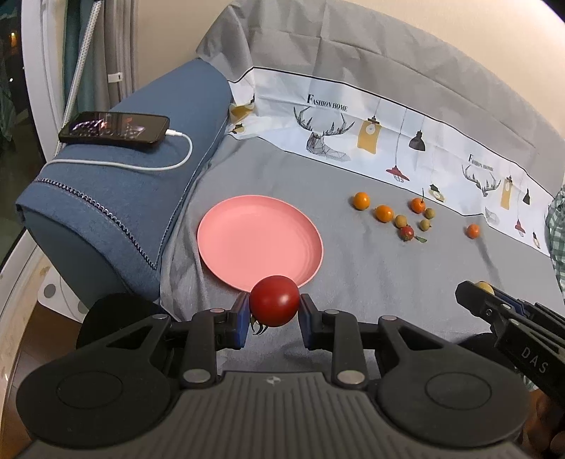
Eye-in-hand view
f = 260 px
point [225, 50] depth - 60.1 centimeters.
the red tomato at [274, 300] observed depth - 13.9 centimeters.
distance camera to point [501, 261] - 53.6 centimeters.
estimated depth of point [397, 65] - 60.3 centimeters.
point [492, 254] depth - 54.0 centimeters.
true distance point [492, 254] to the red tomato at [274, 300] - 72.0 centimeters.
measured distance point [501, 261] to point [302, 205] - 60.0 centimeters.
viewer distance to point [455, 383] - 4.8 centimeters.
